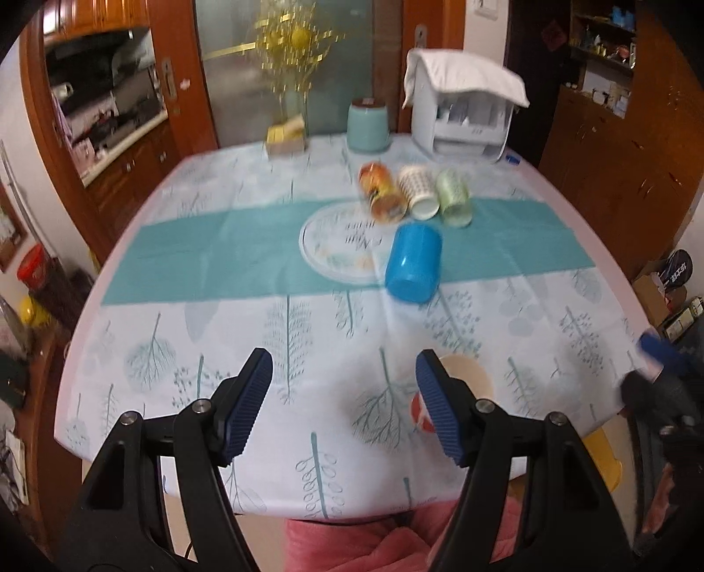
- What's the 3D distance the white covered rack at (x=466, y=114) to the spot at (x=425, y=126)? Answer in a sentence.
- The real-world distance between the white covered rack at (x=466, y=114) and the spot at (x=425, y=126) is approximately 12.7 centimetres.
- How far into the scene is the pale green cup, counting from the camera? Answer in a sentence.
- The photo places the pale green cup at a depth of 46.6 centimetres.
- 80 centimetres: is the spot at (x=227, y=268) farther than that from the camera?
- No
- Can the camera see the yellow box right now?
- Yes
